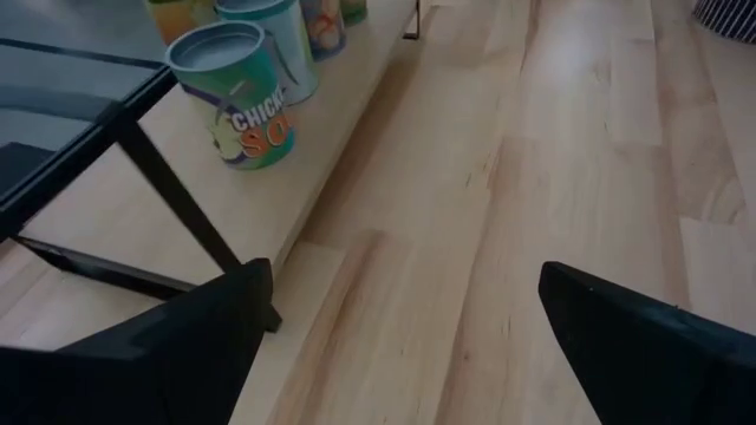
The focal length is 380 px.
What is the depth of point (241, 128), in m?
0.262
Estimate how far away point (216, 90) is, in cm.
24.2
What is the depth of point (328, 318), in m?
0.255
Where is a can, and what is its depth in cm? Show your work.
Pixel: (219, 60)
Endpoints: (204, 27), (279, 158)
Size in the image = sqrt((279 - 204)^2 + (158 - 27)^2) = 151 px
True size ≈ 10.1 cm
Depth = focal length * true size / size in the image = 380 * 10.1 / 151 = 25.4 cm
